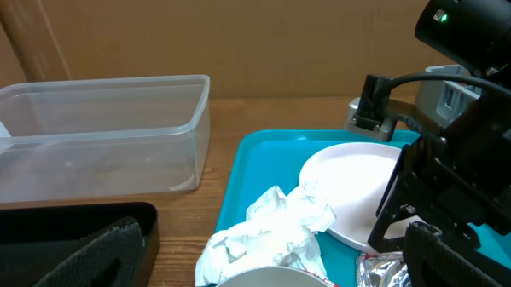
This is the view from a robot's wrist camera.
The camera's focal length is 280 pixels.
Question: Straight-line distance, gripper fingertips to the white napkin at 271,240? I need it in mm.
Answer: 154mm

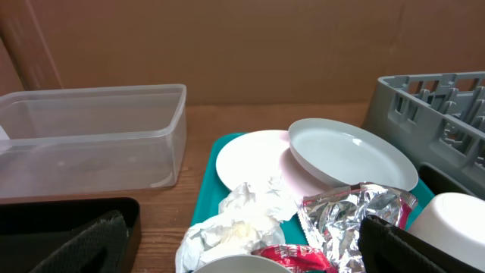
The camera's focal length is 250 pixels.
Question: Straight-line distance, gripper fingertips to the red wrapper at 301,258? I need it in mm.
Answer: 174mm

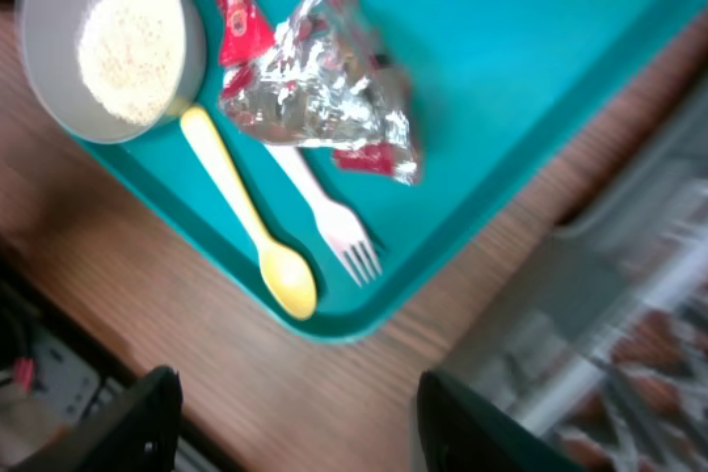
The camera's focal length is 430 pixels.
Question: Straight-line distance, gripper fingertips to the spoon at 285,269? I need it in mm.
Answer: 193mm

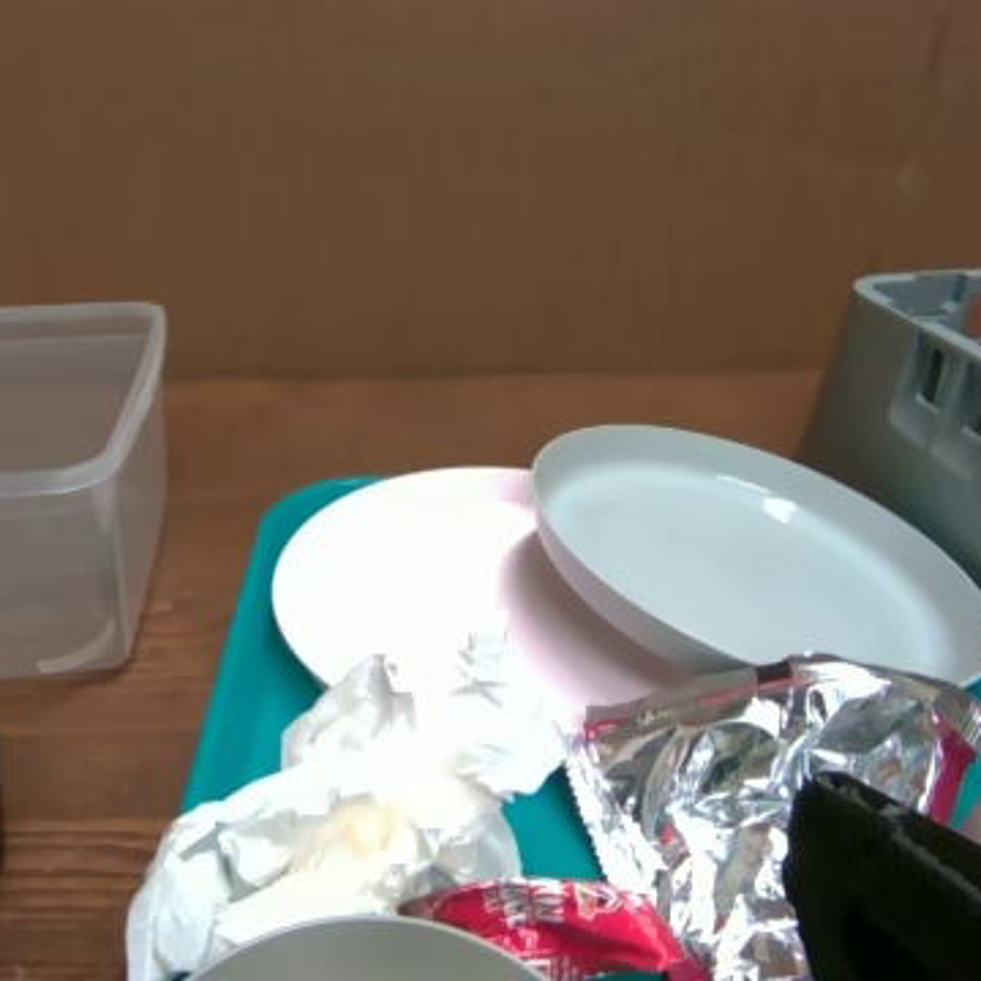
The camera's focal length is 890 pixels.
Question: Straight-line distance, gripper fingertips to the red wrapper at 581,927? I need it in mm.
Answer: 174mm

